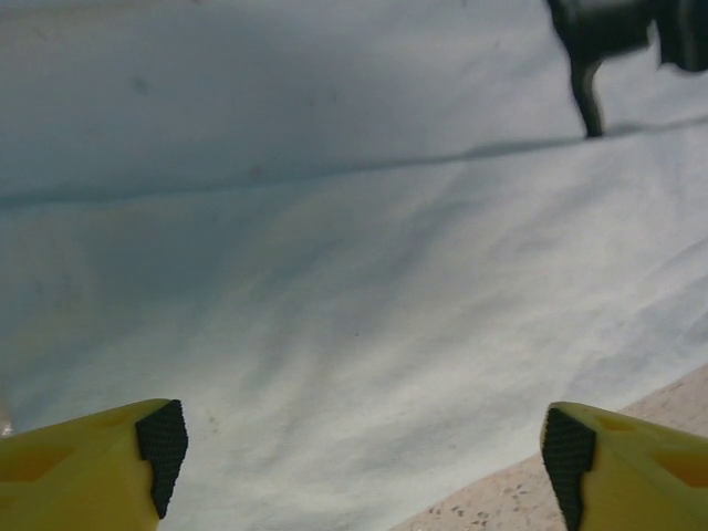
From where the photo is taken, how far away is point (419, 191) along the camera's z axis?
0.471 ft

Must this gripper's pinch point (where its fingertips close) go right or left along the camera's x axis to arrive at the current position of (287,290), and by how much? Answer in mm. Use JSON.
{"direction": "left", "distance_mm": 22}

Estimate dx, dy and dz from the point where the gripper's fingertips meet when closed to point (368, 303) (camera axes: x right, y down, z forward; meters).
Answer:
(0.004, -0.022, 0.049)

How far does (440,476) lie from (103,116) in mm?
160

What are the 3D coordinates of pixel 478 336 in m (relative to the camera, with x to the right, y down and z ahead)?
(0.045, 0.026, 0.157)

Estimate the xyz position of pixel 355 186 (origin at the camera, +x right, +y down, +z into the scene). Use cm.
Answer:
(0.1, -2.5, 13.6)

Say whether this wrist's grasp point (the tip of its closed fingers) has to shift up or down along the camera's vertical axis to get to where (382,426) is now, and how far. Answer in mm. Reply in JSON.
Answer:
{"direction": "down", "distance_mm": 22}

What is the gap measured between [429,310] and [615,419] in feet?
0.245

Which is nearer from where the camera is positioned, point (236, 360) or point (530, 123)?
point (236, 360)

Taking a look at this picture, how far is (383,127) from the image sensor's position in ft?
0.450

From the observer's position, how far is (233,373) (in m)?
0.131

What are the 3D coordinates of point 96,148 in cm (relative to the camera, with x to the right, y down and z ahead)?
(-6.8, -3.1, 11.3)

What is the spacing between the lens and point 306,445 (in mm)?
141

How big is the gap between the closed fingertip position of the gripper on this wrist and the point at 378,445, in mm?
63

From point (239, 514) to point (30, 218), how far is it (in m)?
0.106

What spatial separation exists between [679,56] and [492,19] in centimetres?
8.9

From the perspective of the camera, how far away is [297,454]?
14.0cm

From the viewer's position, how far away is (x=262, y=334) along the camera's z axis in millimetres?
132

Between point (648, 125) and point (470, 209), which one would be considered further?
point (648, 125)

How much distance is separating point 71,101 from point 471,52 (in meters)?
0.121

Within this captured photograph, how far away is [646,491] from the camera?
0.198ft

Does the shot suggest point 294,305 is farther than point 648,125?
No

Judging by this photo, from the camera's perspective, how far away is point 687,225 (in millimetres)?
184

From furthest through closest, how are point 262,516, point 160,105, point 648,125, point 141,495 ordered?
point 648,125 → point 262,516 → point 160,105 → point 141,495

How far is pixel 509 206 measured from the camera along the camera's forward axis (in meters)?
0.155

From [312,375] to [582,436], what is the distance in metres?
0.082

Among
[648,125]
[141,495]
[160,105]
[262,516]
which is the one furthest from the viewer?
[648,125]
